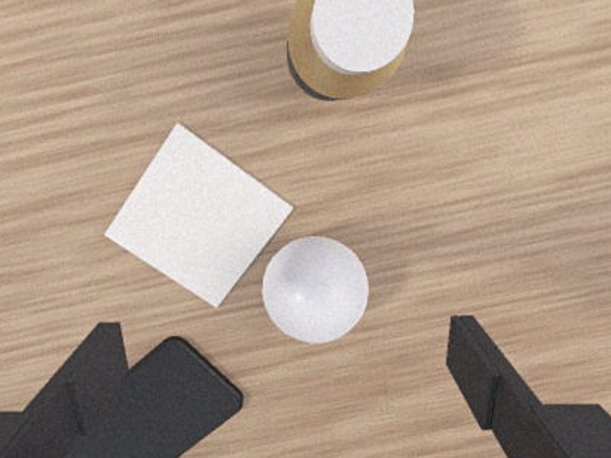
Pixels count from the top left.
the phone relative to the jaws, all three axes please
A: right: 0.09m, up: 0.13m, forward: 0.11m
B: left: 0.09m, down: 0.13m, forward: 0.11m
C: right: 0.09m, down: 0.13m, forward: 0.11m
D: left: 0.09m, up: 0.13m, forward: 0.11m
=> B
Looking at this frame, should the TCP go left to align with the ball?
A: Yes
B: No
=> B
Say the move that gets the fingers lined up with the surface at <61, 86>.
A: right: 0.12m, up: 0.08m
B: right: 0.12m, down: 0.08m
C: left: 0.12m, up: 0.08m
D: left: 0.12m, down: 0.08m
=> C
